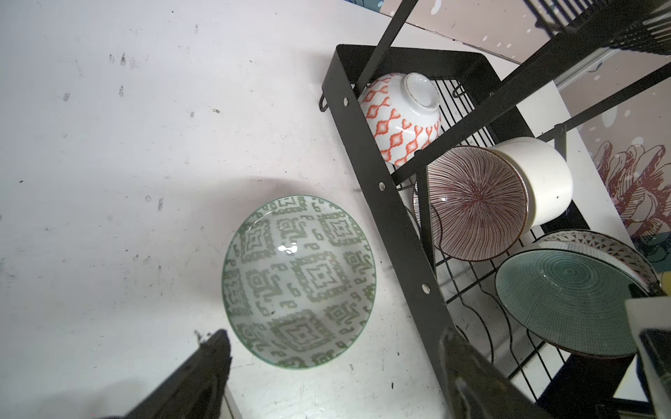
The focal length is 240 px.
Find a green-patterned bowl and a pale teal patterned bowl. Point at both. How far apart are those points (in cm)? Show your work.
Green-patterned bowl: pixel (299, 265), depth ≈ 22.5 cm
Pale teal patterned bowl: pixel (562, 291), depth ≈ 24.7 cm
Offset in the image plane ≈ 27.5 cm
Depth offset = 24.7 − 22.5 = 2.2 cm
Distance = √(offset in the image plane² + depth offset²) = √(27.5² + 2.2²) = 27.6 cm
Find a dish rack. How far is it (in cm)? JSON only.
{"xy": [455, 335], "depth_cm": 8.6}
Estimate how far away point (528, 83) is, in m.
0.12
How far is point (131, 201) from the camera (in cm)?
20.2
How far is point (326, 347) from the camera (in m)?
0.17
